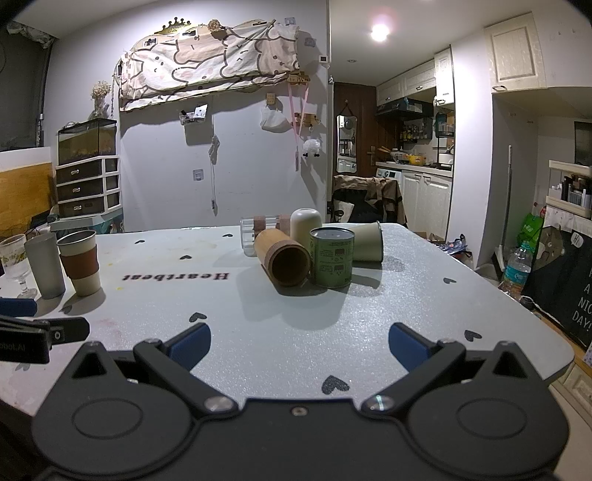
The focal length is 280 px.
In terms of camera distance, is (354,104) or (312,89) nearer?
(312,89)

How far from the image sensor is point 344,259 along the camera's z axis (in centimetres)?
41.4

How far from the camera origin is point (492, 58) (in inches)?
39.77

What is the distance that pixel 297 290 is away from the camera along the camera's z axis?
0.419 m

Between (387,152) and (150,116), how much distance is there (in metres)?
2.745

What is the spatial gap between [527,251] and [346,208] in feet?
3.611

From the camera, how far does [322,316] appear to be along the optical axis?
35.1 cm

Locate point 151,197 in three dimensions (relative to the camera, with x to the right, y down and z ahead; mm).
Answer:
(-778, -309, 1244)

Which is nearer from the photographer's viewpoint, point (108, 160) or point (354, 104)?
point (108, 160)

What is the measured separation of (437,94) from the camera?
68.28 inches

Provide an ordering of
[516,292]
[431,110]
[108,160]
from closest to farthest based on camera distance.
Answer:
1. [108,160]
2. [516,292]
3. [431,110]

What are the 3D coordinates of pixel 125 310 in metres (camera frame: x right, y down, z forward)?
(-0.261, 0.079, 0.340)

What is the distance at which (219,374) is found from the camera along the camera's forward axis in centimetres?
24.6

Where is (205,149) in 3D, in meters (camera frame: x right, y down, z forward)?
(-0.466, -0.522, 1.205)

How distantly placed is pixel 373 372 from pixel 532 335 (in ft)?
0.812

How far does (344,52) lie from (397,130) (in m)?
1.465

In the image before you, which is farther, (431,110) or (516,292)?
(431,110)

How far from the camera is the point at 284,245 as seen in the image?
405 mm

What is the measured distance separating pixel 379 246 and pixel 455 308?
180 millimetres

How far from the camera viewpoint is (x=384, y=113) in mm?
2789

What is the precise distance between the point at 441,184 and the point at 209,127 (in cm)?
171.5

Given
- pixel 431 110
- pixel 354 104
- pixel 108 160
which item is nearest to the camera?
pixel 108 160

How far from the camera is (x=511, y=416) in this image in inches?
1.59
